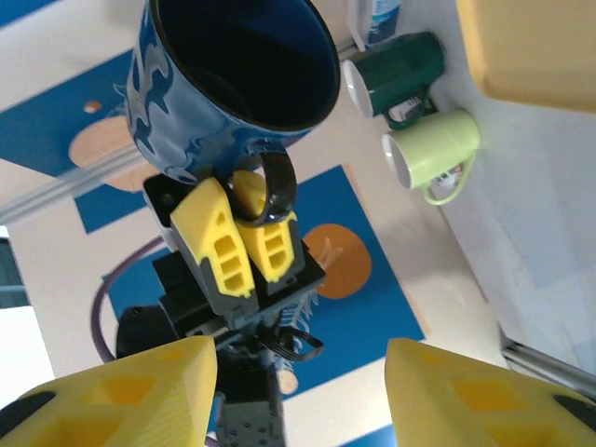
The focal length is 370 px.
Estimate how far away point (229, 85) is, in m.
0.23
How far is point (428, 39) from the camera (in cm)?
45.1
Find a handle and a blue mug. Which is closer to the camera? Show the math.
Handle: pixel (429, 197), depth ≈ 47.6 cm
Blue mug: pixel (233, 78), depth ≈ 22.7 cm
Depths: 22.7 < 47.6
Closer: blue mug
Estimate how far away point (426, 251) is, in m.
0.78
